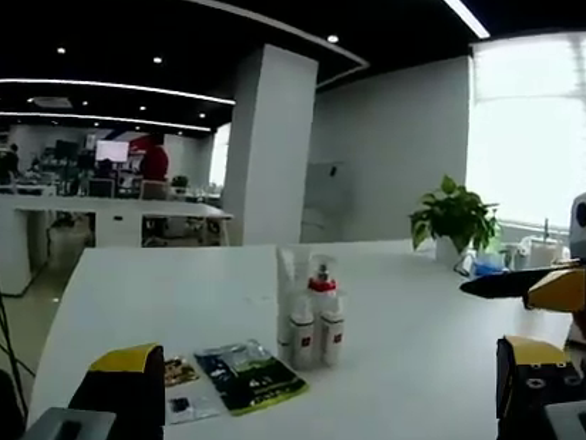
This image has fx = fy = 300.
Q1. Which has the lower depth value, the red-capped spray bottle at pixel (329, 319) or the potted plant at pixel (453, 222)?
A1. the red-capped spray bottle

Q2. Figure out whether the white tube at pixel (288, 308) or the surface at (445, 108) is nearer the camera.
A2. the white tube at pixel (288, 308)

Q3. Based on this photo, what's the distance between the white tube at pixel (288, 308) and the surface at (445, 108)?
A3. around 2.78 m

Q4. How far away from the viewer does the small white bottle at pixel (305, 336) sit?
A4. around 0.40 m

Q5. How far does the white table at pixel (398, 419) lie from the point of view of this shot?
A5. around 0.28 m

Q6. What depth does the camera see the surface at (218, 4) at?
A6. around 2.10 m

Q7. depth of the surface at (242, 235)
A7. around 2.84 m

